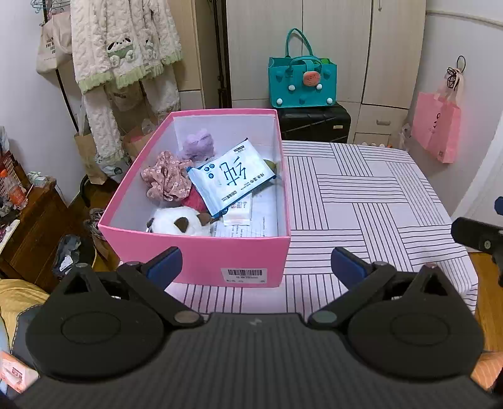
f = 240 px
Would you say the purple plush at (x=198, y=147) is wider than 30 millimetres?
yes

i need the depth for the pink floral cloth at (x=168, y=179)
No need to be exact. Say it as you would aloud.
three hundred sixteen millimetres

